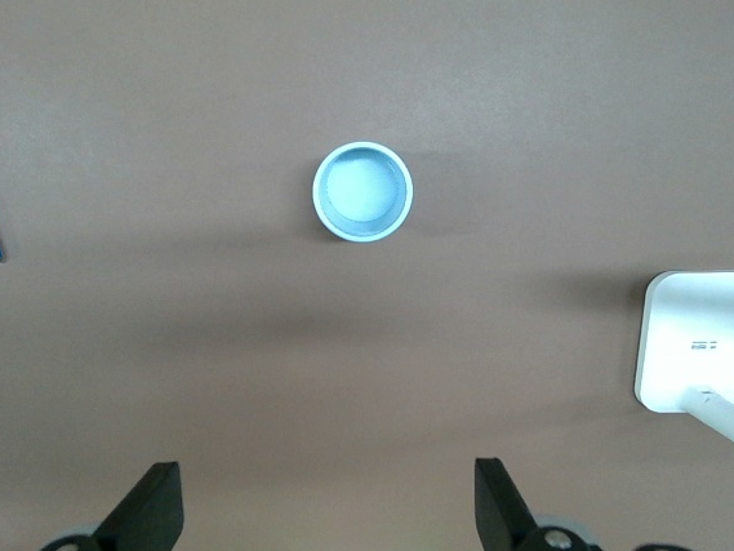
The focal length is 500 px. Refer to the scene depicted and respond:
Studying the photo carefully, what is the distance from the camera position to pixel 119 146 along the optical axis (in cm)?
53.8

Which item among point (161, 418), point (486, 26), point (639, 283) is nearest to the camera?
point (486, 26)

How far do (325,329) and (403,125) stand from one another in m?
0.242

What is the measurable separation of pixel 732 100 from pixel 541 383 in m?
0.361

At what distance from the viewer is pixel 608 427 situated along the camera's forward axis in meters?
0.603

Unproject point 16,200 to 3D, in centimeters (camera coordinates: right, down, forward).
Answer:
(-39.3, -8.4, 55.2)

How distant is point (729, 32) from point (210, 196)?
55.8cm

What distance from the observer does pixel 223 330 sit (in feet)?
1.913

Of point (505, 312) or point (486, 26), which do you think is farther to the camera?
point (505, 312)

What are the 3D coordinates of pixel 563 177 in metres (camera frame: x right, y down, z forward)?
(0.211, -0.105, 0.540)

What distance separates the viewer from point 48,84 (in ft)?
1.721

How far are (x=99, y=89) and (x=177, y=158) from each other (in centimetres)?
10.4

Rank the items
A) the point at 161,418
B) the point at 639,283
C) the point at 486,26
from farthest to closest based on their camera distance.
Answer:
the point at 161,418
the point at 639,283
the point at 486,26

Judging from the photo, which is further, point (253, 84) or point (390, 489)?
point (390, 489)

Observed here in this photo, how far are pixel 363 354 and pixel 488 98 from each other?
31.2cm

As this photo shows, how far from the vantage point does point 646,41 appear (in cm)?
50.9

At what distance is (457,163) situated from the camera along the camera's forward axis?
53.8 cm

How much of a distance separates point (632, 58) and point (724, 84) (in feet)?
0.325

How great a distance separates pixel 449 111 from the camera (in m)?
0.527

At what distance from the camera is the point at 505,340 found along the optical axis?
1.906 ft

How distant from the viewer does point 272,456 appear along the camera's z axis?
619 mm

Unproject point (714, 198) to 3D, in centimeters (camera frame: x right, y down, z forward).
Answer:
(37.6, -8.4, 54.2)
